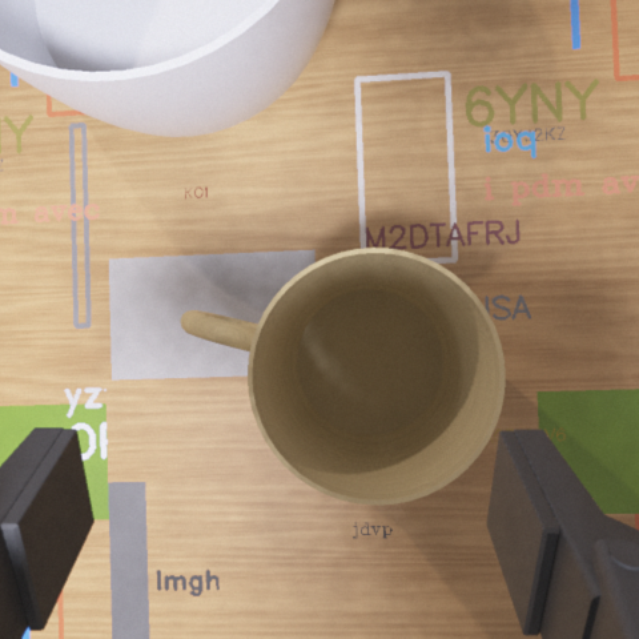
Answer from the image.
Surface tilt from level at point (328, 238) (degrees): 0 deg
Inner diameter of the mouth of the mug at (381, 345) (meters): 0.09 m
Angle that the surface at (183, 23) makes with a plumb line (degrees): 90 deg
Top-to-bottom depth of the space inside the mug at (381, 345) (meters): 0.11 m
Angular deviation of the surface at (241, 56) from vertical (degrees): 1 deg
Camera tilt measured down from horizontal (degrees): 86 deg
